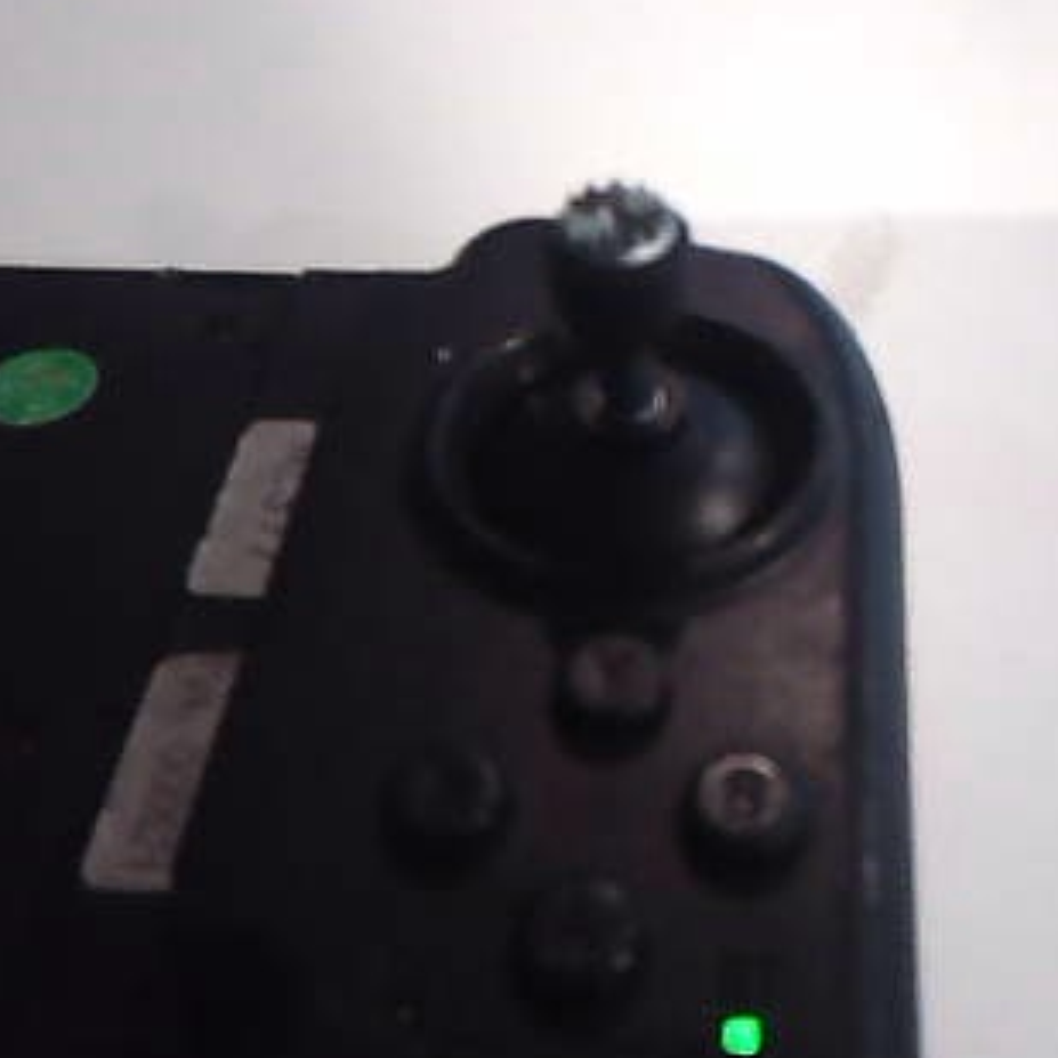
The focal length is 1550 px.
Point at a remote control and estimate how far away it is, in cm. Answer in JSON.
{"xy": [542, 895], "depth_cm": 8.9}
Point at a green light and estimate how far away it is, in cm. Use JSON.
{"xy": [741, 1032], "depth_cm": 8.5}
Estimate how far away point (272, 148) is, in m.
0.20
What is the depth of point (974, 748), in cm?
14.9
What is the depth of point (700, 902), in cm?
9.0
